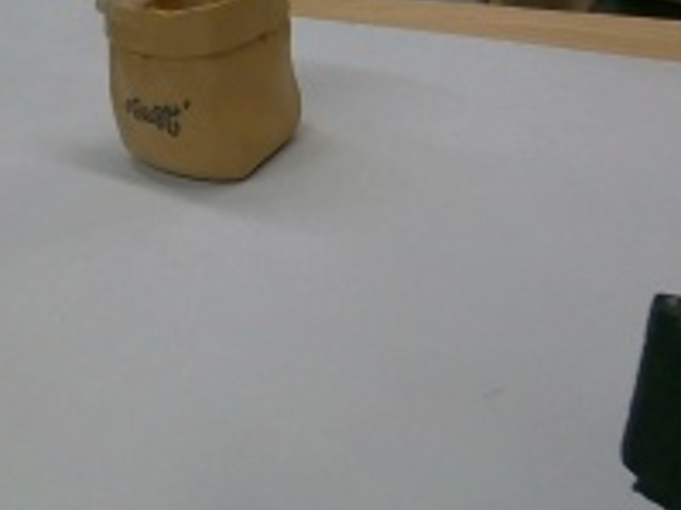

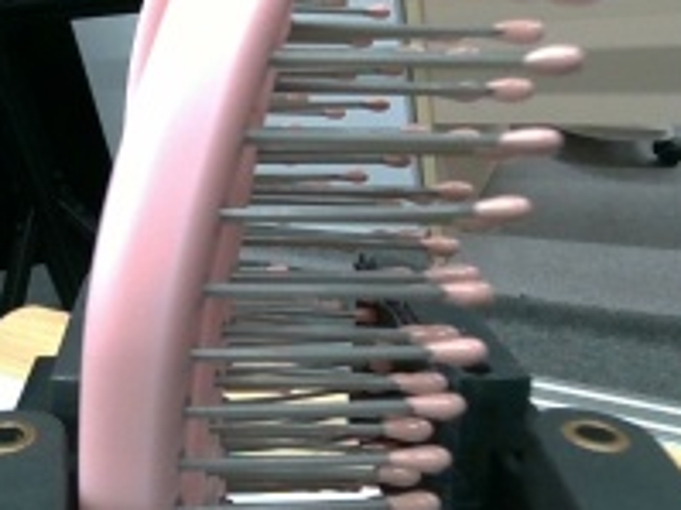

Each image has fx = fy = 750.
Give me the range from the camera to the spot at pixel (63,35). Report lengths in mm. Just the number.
1294

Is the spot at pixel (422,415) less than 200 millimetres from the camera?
Yes.

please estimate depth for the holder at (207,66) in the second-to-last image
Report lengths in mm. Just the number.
285

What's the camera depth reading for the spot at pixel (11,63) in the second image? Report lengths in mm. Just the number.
1359

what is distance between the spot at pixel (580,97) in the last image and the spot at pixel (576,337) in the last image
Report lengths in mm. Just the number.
417

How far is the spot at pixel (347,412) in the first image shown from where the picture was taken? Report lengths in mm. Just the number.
214

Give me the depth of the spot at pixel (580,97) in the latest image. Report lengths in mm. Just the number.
1365

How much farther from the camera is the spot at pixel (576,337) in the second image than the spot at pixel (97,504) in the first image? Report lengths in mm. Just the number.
1231

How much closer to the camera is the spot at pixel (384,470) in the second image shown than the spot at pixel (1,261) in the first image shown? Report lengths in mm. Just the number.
207

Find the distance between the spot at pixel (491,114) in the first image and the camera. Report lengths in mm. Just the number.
347

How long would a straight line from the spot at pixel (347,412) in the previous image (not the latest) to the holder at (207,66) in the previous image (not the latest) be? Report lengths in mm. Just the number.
147

